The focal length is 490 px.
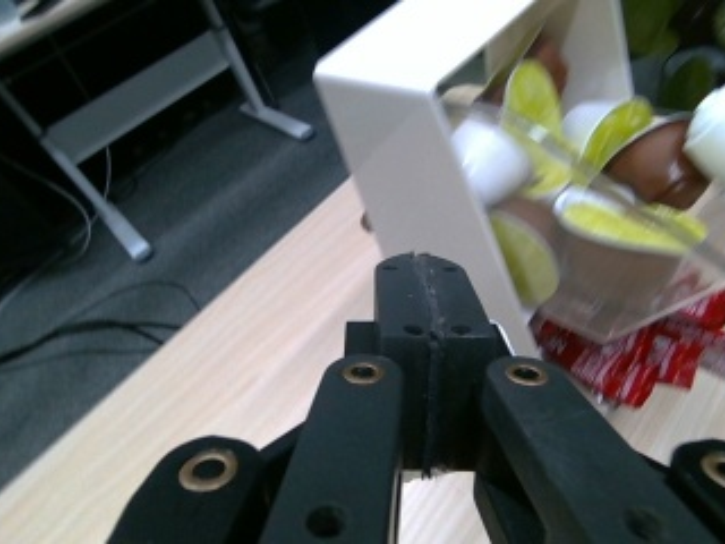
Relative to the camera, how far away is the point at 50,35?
1.620 m

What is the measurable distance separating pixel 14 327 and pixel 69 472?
154.2 cm

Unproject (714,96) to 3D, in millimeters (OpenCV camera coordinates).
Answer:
(150, -75, 204)

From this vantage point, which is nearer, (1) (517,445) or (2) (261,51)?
(1) (517,445)

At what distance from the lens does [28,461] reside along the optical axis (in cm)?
127.1

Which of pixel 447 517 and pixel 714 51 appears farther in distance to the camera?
pixel 447 517

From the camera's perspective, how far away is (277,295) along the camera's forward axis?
492 millimetres

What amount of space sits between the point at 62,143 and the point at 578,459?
206.4 cm

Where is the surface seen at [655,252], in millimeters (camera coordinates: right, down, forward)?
(100, -7, 164)

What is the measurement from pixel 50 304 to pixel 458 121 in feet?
6.080

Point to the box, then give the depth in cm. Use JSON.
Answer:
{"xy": [404, 137], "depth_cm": 19.9}

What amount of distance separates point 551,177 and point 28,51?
192.7 cm

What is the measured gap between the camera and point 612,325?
204 mm

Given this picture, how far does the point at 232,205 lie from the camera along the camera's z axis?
1.782 m

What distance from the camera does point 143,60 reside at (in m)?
1.840

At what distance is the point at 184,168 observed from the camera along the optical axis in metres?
2.061

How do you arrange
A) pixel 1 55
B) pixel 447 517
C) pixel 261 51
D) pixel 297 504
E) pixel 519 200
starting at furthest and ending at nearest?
pixel 261 51 → pixel 1 55 → pixel 447 517 → pixel 519 200 → pixel 297 504

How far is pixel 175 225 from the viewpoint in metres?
1.796
